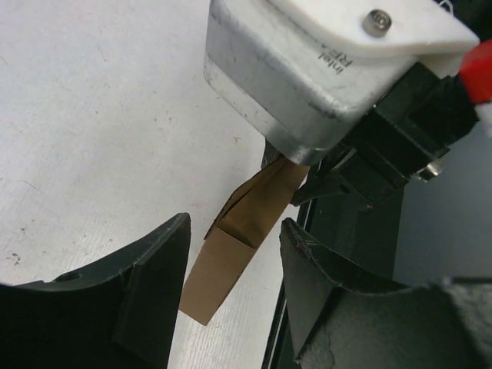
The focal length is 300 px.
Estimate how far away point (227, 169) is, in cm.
36.5
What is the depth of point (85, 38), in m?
0.355
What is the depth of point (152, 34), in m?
0.385
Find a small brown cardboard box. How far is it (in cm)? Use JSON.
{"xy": [255, 207], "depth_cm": 18.0}
